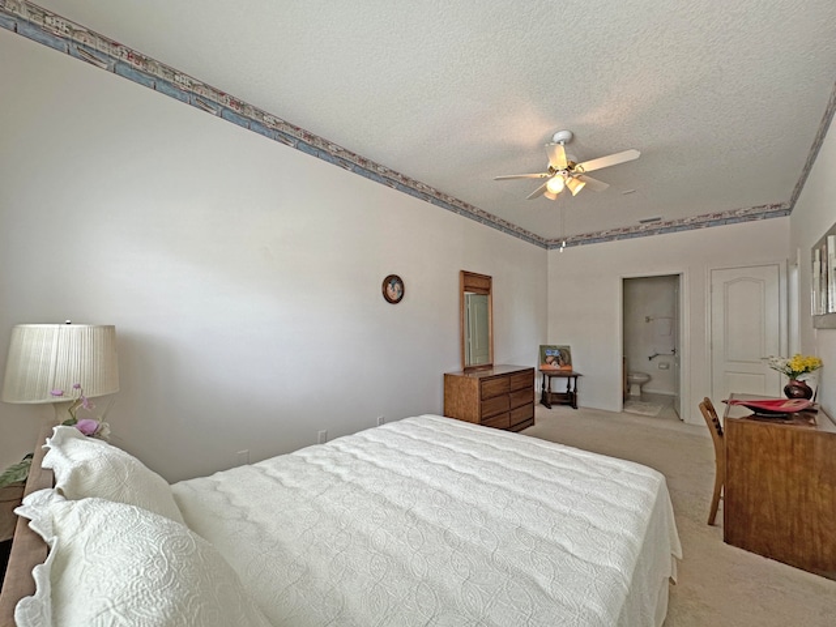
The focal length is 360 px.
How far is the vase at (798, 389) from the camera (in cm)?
255.3
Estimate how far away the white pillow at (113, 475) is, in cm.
102.3
